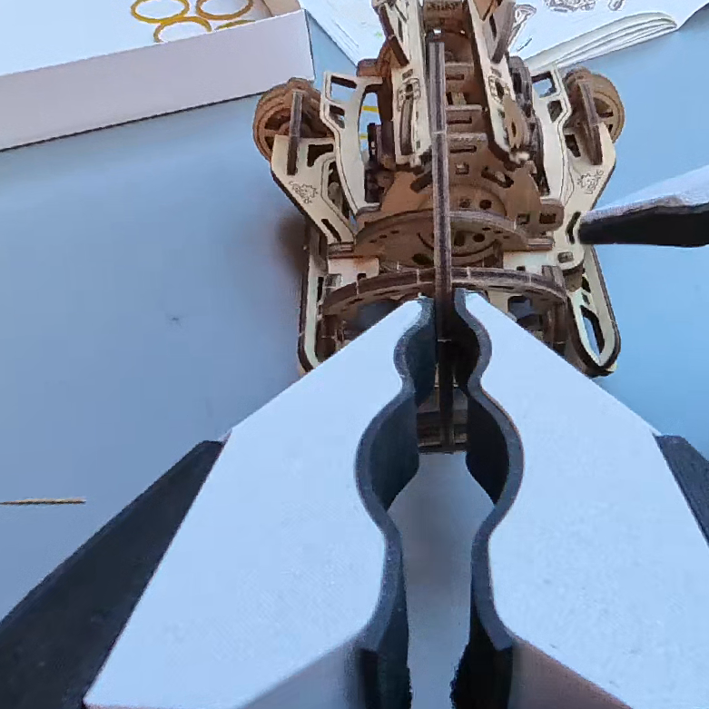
Operator: Need depth of the point at (379, 176) from the camera.
Robot: Approximately 0.205 m.
Operator: Estimate the real-world distance between the point at (271, 379) and the point at (379, 176).
Robot: Approximately 0.072 m.
Operator: Is the point at (172, 593) less than 0.042 m out from the lens? Yes or no?
Robot: No.
Operator: Find the real distance, not the image one, between the point at (232, 672) and the point at (699, 425).
Robot: Approximately 0.182 m.
Operator: Please identify which of the point at (699, 425) and the point at (100, 327) is nearest the camera.
Robot: The point at (699, 425).
Operator: What's nearer the camera in this picture, the point at (26, 618) or the point at (271, 379)?
Robot: The point at (26, 618).
